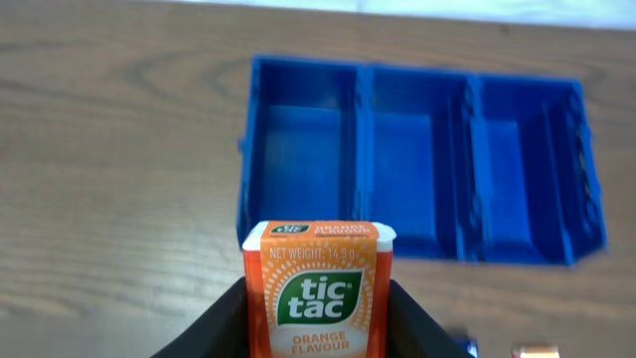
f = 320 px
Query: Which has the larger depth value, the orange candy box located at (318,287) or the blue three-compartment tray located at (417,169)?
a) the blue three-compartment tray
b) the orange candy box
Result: a
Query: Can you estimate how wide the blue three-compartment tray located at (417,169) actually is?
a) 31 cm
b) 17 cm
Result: b
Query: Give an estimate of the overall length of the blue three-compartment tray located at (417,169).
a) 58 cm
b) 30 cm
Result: b
